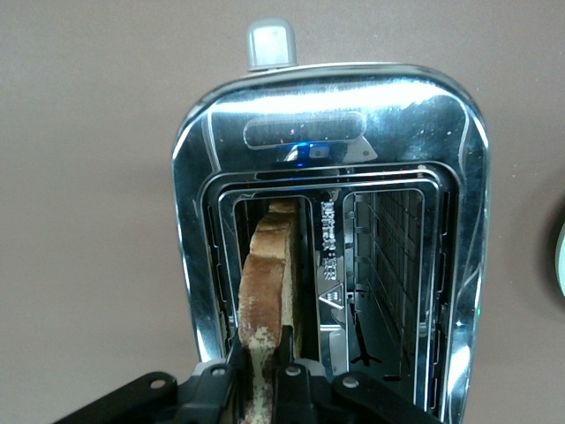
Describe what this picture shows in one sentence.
A black gripper holds a slice of bread at the left slot of a shiny metal toaster on a plain greyish-beige surface.
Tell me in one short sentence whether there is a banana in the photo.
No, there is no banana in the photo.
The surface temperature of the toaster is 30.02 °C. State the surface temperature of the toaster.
30.02 °C
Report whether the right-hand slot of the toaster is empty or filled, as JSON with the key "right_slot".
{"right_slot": "empty"}
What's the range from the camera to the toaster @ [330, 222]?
161 mm.
